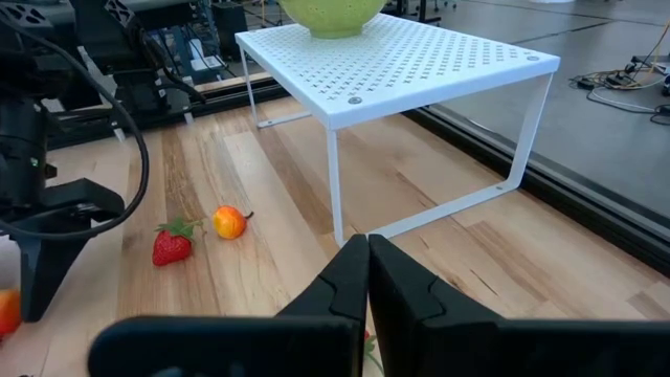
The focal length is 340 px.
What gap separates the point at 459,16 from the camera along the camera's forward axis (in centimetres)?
496.9

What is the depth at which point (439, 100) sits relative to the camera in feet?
0.85

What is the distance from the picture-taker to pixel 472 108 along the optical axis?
2.60 metres

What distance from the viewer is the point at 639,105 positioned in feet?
8.32

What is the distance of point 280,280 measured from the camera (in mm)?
290

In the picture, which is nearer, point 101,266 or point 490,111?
point 101,266

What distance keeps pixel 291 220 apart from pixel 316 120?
240 mm

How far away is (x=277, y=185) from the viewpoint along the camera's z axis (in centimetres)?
40.3

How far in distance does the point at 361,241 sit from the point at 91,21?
0.53 meters

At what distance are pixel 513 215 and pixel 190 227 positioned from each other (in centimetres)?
32.0

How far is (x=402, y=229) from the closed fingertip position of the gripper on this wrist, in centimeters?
22.6

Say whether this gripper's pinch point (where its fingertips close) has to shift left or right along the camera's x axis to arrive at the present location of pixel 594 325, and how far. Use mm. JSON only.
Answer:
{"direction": "right", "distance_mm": 16}

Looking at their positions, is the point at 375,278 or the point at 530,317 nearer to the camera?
the point at 375,278

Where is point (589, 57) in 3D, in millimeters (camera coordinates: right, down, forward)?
(2507, -1307, 3330)

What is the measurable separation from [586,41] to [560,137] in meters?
2.26

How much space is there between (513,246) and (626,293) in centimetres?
8.3

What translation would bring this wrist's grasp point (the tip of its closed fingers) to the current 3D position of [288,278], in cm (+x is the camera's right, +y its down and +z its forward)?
(-5.3, 5.8, 18.2)

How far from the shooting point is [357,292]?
6.6 cm

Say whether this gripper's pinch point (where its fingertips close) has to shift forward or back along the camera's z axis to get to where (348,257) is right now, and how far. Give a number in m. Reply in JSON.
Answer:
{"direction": "back", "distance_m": 0.024}

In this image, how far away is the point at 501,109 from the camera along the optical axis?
2558 mm

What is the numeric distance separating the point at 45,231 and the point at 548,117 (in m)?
2.90

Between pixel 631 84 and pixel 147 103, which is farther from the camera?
pixel 631 84

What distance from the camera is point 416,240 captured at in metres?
0.32

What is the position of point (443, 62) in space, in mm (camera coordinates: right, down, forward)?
(95, -113, 301)

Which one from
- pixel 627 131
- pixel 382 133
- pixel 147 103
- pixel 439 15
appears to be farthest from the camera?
pixel 439 15

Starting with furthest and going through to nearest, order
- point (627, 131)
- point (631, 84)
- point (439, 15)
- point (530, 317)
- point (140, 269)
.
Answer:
point (439, 15), point (631, 84), point (627, 131), point (140, 269), point (530, 317)

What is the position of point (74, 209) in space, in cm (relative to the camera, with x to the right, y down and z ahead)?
(-21.7, 1.7, 27.8)
